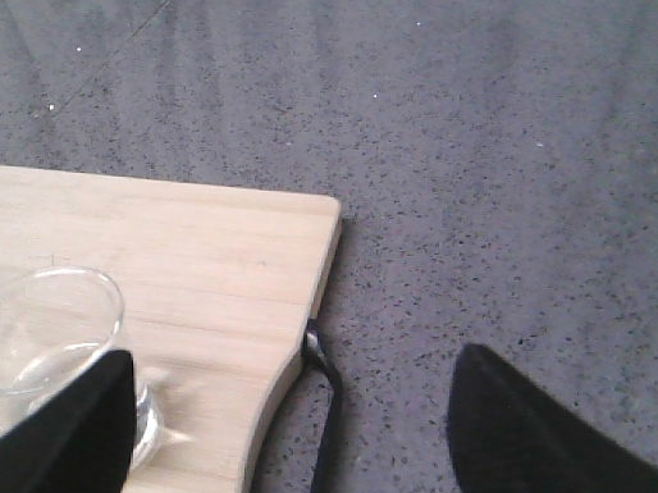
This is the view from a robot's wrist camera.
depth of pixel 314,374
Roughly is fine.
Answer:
Around 26 cm.
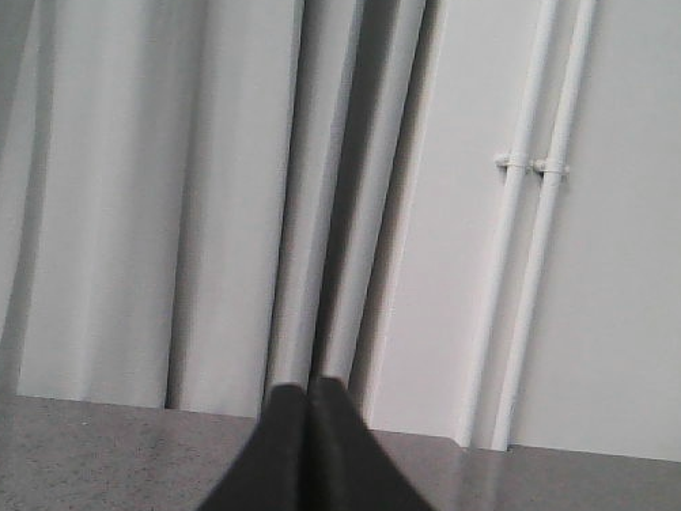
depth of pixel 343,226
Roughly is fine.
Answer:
Around 80 cm.
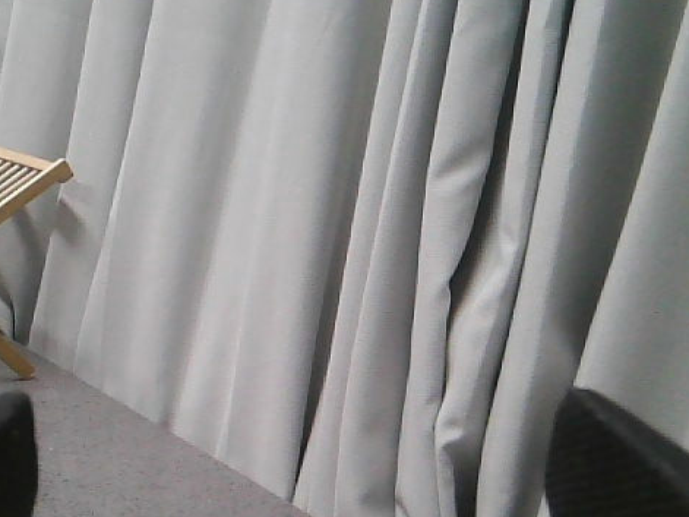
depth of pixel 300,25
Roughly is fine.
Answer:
Around 69 cm.
